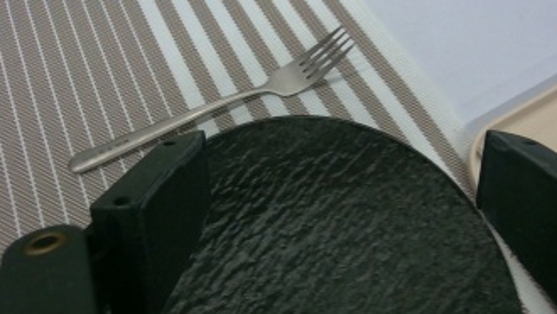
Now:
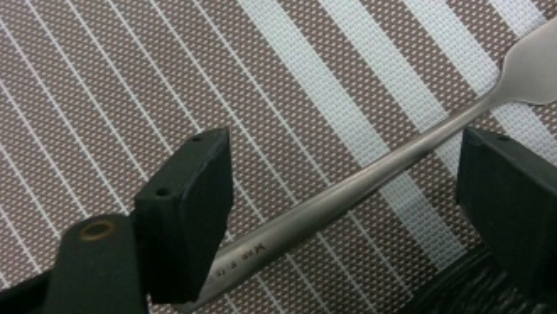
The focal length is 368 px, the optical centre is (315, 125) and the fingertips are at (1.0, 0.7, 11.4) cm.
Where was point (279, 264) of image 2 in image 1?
[135, 154]
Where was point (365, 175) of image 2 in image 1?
[191, 115]
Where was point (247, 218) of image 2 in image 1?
[124, 127]
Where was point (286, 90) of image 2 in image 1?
[162, 68]
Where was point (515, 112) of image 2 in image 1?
[272, 98]
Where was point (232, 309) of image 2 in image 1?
[101, 176]
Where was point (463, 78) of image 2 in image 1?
[249, 79]
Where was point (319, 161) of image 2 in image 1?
[169, 104]
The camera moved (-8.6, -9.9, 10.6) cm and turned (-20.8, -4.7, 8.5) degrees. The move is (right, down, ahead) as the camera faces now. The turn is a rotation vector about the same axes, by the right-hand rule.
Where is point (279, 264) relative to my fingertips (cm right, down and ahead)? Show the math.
In image 1: (135, 154)
Lens distortion: small
Corrected for the turn = (135, 154) rotated by (20.8, 4.7, -8.5) degrees = (163, 44)
Disparity in y = 44 − 264 = -220 px
Pixels from centre = 44 − 125 = -81 px
Depth = (focal length × move down − pixels from centre × move ahead) ÷ disparity = (368 × (-9.9) − (-81) × 10.6) ÷ (-220) = (-3643.2 − (-858.6)) ÷ (-220) = -2784.6 ÷ (-220) = 12.7 cm
Right of the camera = (x − centre x) × depth ÷ focal length = (279 − 315) × 12.7 ÷ 368 = -1.2 cm
Down from the camera = (y − centre y) × depth ÷ focal length = (264 − 125) × 12.7 ÷ 368 = 4.8 cm
From the fingertips = (right, down, depth) − fingertips = (-1.2, 4.8, 12.7) − (1.0, 0.7, 11.4) = (-2.2, 4.1, 1.3) cm
Would closing now pinch that exact spot? no
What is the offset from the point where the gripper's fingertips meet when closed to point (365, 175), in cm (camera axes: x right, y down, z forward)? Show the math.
In image 1: (191, 115)
Lens distortion: small
Corrected for the turn = (191, 115) rotated by (20.8, 4.7, -8.5) degrees = (206, -6)
Disparity in y = -6 − 175 = -181 px
Pixels from centre = -6 − 125 = -131 px
Depth = (focal length × move down − pixels from centre × move ahead) ÷ disparity = (368 × (-9.9) − (-131) × 10.6) ÷ (-181) = (-3643.2 − (-1388.6)) ÷ (-181) = -2254.6 ÷ (-181) = 12.5 cm
Right of the camera = (x − centre x) × depth ÷ focal length = (365 − 315) × 12.5 ÷ 368 = 1.7 cm
Down from the camera = (y − centre y) × depth ÷ focal length = (175 − 125) × 12.5 ÷ 368 = 1.7 cm
From the fingertips = (right, down, depth) − fingertips = (1.7, 1.7, 12.5) − (1.0, 0.7, 11.4) = (0.7, 1.0, 1.1) cm
Would closing now pinch that exact spot? maybe
